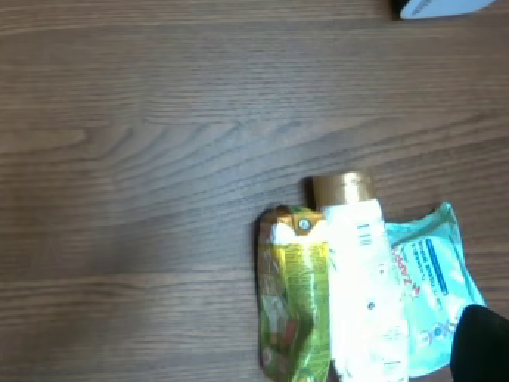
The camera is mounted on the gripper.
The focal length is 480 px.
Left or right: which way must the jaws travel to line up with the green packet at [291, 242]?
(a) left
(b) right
(b) right
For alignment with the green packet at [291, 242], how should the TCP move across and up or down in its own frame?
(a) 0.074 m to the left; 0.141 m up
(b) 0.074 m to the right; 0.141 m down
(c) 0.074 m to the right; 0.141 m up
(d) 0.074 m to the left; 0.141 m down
(b) 0.074 m to the right; 0.141 m down
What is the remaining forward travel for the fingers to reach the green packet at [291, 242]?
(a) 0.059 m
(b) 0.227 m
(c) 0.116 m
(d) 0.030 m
(b) 0.227 m
